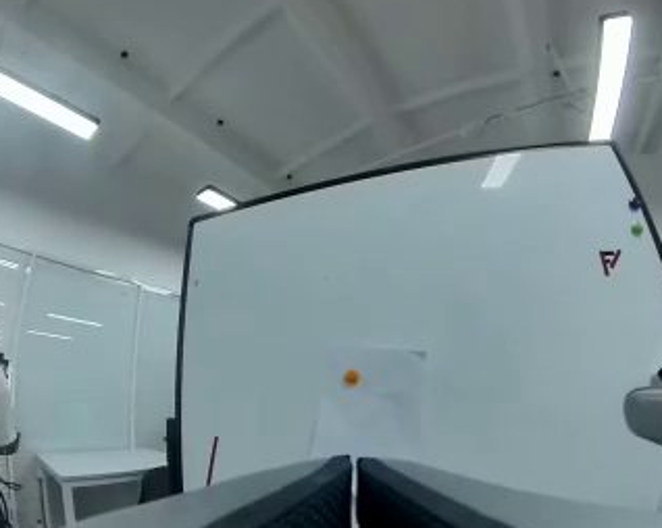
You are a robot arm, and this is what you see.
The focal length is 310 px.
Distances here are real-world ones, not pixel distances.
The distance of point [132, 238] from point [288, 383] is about 377.4 centimetres.
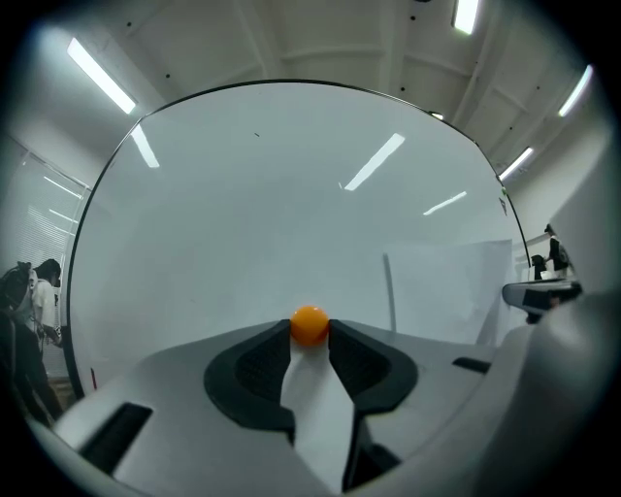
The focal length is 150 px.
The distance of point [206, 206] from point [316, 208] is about 11.7 centimetres.
